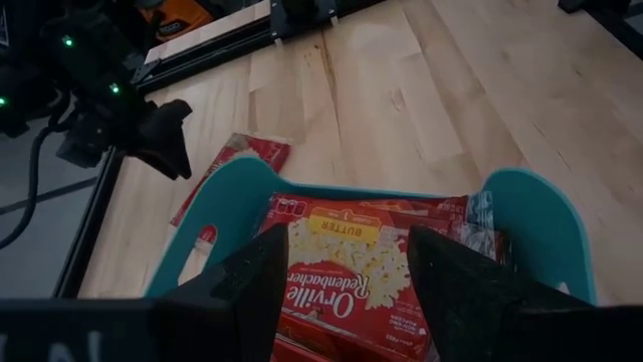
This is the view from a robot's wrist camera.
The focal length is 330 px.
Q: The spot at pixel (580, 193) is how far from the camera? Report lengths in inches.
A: 11.5 inches.
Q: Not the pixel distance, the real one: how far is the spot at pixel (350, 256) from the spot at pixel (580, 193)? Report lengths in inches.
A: 8.9 inches.
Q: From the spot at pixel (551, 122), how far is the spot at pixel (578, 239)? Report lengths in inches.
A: 8.7 inches.
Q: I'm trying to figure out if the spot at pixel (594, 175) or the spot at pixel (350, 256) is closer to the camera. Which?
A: The spot at pixel (350, 256).
